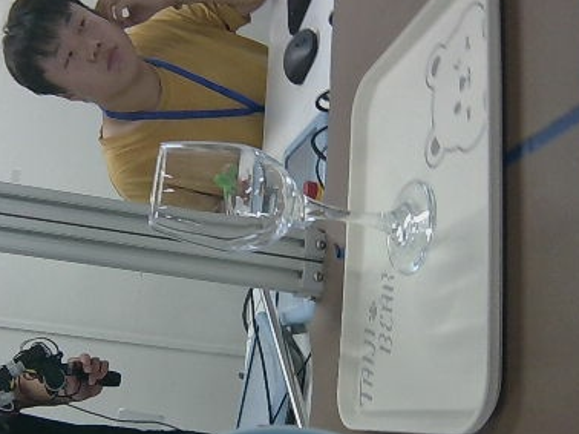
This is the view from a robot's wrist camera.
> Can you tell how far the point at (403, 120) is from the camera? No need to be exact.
The camera is 0.6 metres from the point at (403, 120).
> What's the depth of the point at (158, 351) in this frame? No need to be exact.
2.5 metres.
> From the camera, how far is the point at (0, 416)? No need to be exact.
About 1.2 metres.
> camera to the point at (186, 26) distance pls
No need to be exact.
The depth is 1.5 metres.
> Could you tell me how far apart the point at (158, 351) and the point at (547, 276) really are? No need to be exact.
Close to 2.2 metres.
